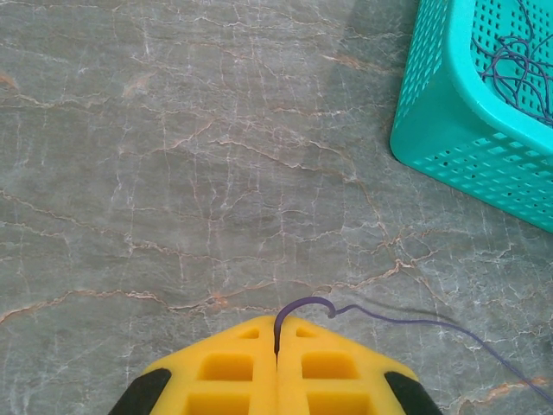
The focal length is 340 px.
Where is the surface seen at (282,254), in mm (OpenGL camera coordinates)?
(6, -29, -210)

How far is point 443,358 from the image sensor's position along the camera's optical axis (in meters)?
0.22

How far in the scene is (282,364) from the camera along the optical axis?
0.218ft

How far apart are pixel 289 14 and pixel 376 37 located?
3.08 inches

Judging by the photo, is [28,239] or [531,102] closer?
[28,239]

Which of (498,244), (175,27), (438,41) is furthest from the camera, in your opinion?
(498,244)

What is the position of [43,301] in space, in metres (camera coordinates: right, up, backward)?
(-0.115, -0.047, -0.169)

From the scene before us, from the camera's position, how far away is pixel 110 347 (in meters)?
0.17

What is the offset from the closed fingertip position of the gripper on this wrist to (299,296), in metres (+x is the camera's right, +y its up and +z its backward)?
(0.015, -0.019, -0.112)

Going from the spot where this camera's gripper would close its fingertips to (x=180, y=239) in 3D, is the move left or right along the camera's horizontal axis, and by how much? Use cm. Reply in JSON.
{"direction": "left", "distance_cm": 5.4}

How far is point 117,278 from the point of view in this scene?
0.18 metres

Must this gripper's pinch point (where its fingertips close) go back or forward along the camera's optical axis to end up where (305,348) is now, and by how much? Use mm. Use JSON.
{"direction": "back", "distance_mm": 21}

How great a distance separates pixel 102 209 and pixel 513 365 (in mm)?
287

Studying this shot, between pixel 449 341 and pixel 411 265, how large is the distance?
55 millimetres

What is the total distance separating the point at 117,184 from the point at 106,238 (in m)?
0.03

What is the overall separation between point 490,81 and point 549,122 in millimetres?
67

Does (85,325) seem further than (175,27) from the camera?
No

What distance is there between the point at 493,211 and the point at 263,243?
193mm

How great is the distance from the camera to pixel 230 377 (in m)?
0.07

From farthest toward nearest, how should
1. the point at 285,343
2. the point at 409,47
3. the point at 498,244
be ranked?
1. the point at 409,47
2. the point at 498,244
3. the point at 285,343

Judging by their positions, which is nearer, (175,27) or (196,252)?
(196,252)

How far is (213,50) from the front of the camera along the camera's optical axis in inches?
9.40

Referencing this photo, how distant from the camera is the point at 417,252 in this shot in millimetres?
238

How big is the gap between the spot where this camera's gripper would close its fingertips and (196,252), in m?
0.11

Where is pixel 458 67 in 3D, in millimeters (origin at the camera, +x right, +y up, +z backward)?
(80, 61, -145)

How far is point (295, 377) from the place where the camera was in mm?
62

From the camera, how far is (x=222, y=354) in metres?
0.07
